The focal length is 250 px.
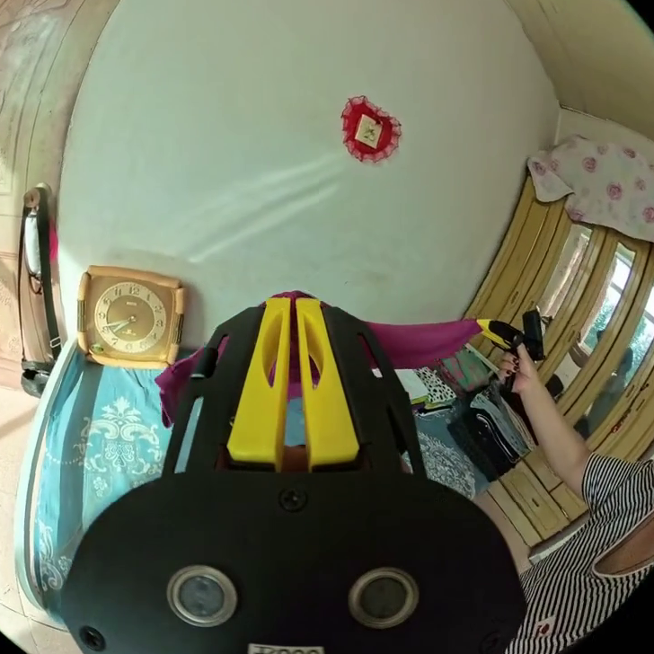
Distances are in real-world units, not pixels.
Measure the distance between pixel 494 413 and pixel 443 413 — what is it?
0.347 m

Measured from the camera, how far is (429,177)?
1.091m

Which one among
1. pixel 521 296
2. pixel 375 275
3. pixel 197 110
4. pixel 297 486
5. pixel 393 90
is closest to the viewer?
pixel 297 486

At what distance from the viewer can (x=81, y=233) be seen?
1.868 feet

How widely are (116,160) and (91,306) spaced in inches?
21.23

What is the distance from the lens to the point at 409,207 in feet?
3.726

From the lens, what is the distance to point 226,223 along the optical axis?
82.2cm

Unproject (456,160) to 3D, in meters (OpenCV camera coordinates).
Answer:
(0.740, -0.882, 1.103)

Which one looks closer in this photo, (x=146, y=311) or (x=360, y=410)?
(x=360, y=410)

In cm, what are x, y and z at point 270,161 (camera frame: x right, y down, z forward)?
(-18.8, -59.1, 76.5)

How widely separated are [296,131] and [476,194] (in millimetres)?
1207

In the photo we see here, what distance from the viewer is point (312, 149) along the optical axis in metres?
0.800

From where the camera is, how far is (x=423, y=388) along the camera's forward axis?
4.095 feet

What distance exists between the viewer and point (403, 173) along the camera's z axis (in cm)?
102.0

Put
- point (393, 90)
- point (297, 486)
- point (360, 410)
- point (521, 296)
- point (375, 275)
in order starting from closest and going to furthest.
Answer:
1. point (297, 486)
2. point (360, 410)
3. point (393, 90)
4. point (375, 275)
5. point (521, 296)

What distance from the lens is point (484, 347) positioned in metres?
1.849

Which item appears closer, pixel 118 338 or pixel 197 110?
pixel 197 110

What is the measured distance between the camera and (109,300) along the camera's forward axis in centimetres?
70.8

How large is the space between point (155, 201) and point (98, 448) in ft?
2.742

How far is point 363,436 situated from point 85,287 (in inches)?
40.70

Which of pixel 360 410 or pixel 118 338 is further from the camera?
pixel 118 338

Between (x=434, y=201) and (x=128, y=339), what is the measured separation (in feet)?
5.217

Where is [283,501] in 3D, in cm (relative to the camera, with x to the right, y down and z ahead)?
(-0.9, 4.0, 4.9)
